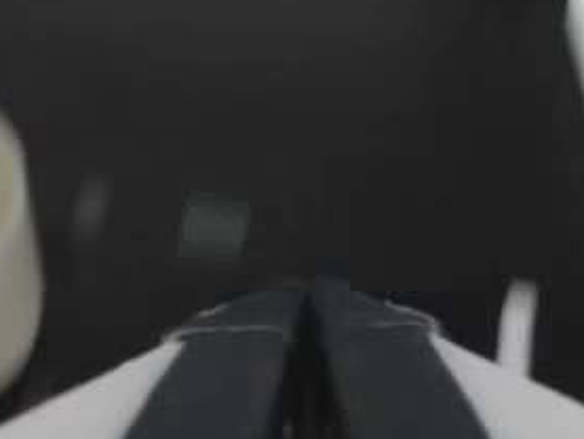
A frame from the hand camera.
what's the real distance the surface at (355, 106) to the surface at (275, 7)
A rough figure will do. Answer: Around 2 in.
Measure the surface at (485, 102) to the surface at (496, 243), straight line. A rough figure will do. Answer: About 2 in apart.
need distance the surface at (490, 332) to the surface at (11, 323)
A rough figure will do. Answer: 6 in
Along the viewing direction, how far away is the surface at (11, 323)? A rough figure will do. Answer: The camera is 16 in from the surface at (11, 323).
Checking: how far is the surface at (355, 106) from my camera right now? A rough figure will do. Answer: 19 in from the camera.
How far does the surface at (485, 102) lie from the point of view of this shot? A rough figure will do. Answer: 19 in from the camera.
Give me the range from the camera to the surface at (490, 332). A rough figure will do. Answer: It's about 17 in away.
